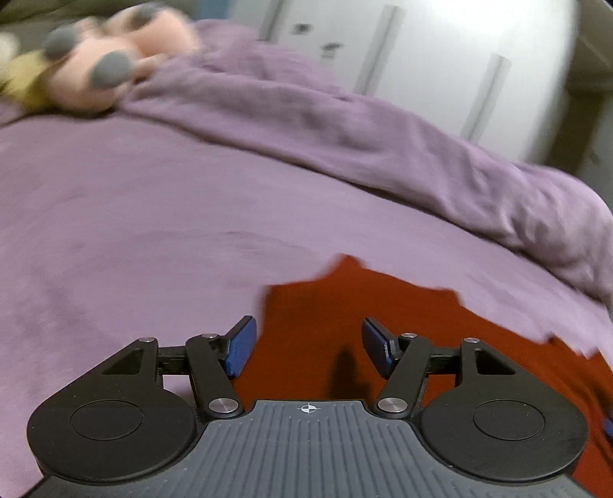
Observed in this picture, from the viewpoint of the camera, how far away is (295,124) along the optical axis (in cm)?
49.4

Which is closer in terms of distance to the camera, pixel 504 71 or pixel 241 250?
pixel 241 250

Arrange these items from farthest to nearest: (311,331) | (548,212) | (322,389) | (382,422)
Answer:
1. (548,212)
2. (311,331)
3. (322,389)
4. (382,422)

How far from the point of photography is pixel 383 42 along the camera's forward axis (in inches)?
59.13

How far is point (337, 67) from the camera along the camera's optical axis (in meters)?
1.681

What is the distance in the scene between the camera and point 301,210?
0.350m

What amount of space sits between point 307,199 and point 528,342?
0.337 m

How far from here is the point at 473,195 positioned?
48.5 cm

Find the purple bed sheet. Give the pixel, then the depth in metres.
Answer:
[134, 215], 0.244 metres

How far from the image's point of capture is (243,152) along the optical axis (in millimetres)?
468

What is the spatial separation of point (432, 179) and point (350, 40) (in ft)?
5.614

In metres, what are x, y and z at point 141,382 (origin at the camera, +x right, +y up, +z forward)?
(-0.045, -0.035, 0.063)

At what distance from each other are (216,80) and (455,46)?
5.954 ft

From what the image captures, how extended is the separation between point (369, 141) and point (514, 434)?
0.515 meters

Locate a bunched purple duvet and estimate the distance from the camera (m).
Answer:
[383, 126], 0.491 m

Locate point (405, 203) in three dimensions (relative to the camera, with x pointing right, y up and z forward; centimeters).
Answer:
(17.4, 9.1, 48.5)

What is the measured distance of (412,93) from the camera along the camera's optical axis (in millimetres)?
1646

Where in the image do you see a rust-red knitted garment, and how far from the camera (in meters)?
[383, 307], 0.227 meters

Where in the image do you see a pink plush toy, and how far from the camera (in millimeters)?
[115,65], 400 millimeters

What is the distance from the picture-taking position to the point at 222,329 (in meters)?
0.178

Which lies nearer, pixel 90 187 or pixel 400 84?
pixel 90 187
